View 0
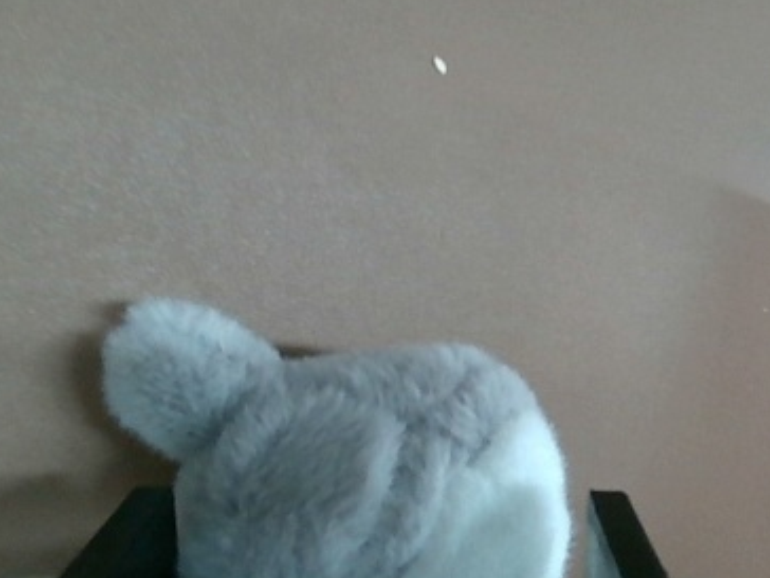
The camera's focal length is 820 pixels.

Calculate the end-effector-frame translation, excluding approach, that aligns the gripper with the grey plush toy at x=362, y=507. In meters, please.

0.001 metres left; 0.019 metres up

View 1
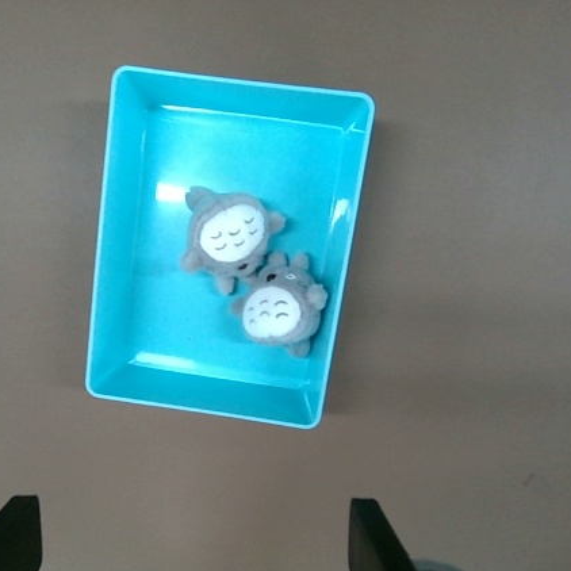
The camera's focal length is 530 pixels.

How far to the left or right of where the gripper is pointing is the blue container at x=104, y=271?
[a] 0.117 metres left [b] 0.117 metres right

[a] 0.117 metres left

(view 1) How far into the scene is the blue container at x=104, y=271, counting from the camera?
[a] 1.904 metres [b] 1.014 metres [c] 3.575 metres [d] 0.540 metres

[d] 0.540 metres

